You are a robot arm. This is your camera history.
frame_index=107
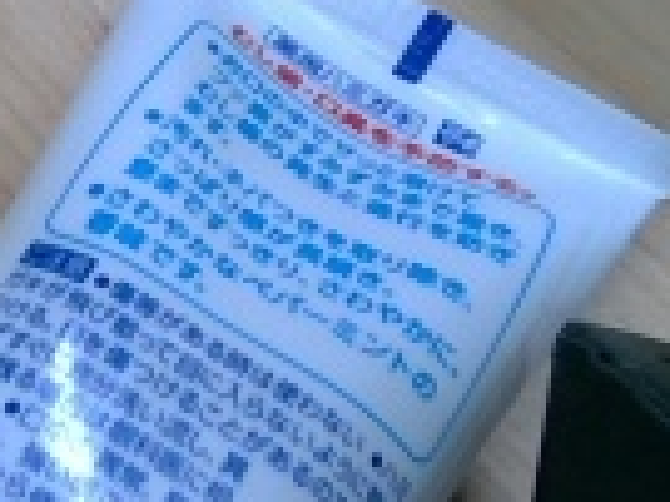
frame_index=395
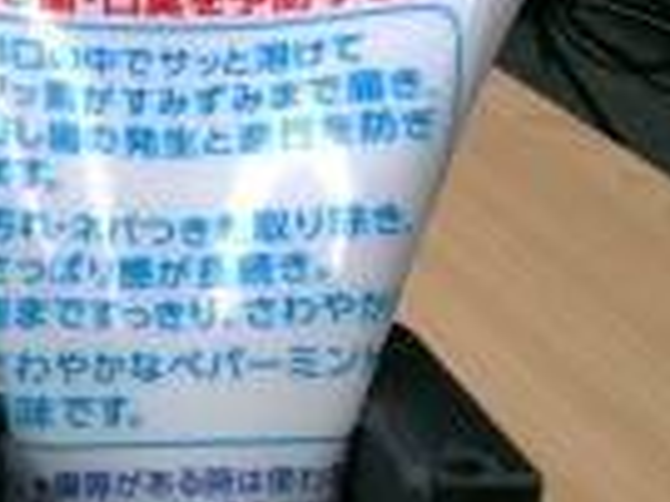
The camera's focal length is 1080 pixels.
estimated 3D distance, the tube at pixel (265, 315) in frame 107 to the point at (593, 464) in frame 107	0.028 metres
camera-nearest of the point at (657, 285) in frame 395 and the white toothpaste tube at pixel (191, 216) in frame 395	the white toothpaste tube at pixel (191, 216) in frame 395
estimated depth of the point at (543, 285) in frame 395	0.371 metres
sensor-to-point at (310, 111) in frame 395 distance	0.079 metres
